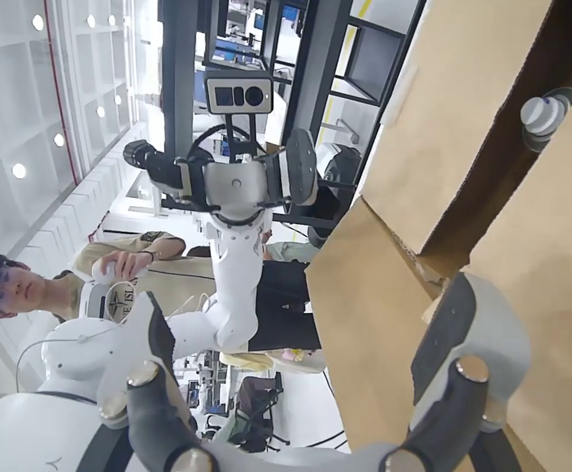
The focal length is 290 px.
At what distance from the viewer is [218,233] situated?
15.86 inches

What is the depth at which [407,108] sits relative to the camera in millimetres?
249

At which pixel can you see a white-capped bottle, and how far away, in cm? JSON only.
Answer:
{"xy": [540, 114], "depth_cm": 16.4}

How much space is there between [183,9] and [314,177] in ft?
1.990

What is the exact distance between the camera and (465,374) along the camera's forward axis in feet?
0.215

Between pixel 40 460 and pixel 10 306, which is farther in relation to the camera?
pixel 10 306

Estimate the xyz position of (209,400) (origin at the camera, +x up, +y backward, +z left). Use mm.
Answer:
(-1791, -3002, 845)

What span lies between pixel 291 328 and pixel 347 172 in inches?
33.70

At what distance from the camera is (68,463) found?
0.287m

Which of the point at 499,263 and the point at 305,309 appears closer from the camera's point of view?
the point at 499,263

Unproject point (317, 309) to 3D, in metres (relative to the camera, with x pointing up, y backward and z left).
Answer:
(-0.084, -0.307, -0.032)

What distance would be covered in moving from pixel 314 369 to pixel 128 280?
39.26 inches

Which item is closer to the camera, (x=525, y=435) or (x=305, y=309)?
(x=525, y=435)

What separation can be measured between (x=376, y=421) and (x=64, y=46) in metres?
4.924

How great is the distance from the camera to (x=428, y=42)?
226 mm

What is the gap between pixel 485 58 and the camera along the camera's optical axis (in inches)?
6.91

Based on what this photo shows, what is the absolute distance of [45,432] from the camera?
312 mm

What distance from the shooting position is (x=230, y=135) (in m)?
0.338
